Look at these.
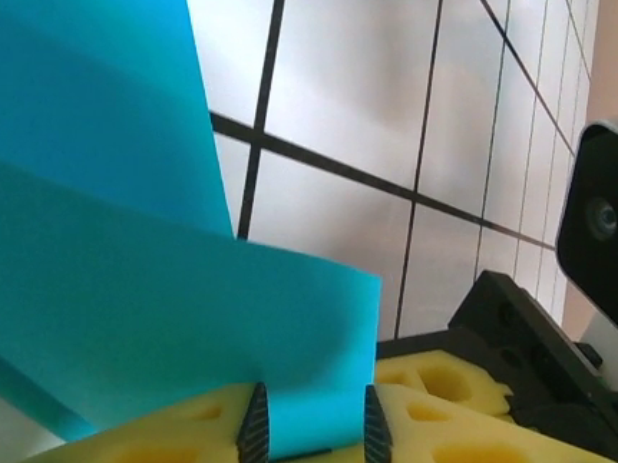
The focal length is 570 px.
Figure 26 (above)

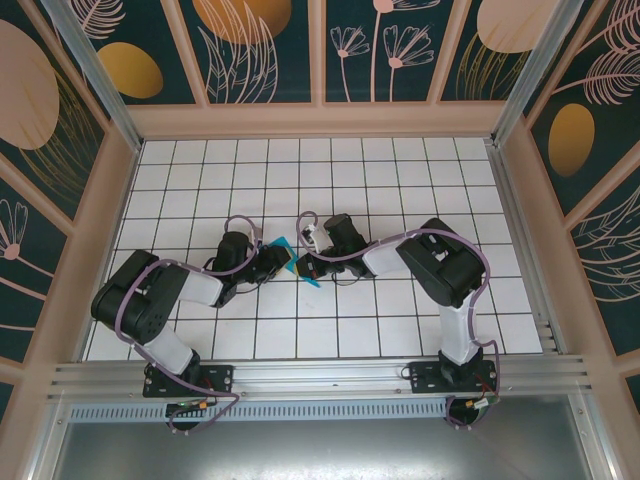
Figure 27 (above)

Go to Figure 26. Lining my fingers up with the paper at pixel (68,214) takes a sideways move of 3.6 cm to the left.
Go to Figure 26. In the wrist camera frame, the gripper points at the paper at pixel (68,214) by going up.
